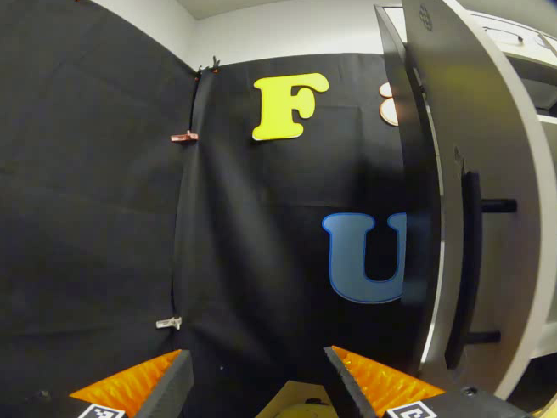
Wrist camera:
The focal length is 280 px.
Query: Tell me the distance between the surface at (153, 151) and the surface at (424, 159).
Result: 73.7 centimetres
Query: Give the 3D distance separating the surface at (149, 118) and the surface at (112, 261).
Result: 50.3 centimetres
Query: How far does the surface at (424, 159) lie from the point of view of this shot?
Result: 36.5 centimetres
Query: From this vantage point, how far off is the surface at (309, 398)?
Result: 69.0 centimetres
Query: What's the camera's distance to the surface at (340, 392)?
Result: 9.5 centimetres
